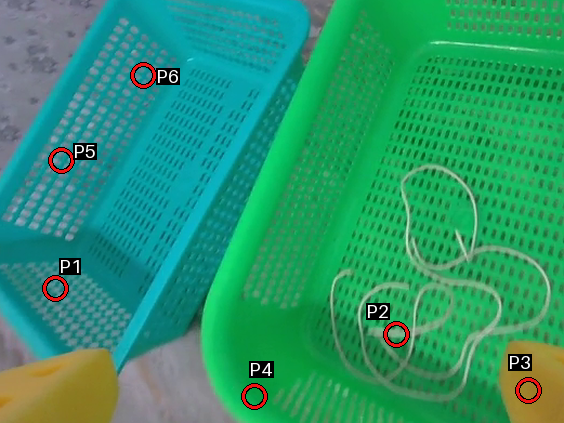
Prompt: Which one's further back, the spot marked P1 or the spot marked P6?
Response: spot marked P6

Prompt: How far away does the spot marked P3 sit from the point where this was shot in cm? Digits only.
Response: 8.2

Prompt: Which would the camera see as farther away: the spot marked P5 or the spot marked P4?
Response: spot marked P5

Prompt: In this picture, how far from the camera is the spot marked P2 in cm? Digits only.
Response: 32.5

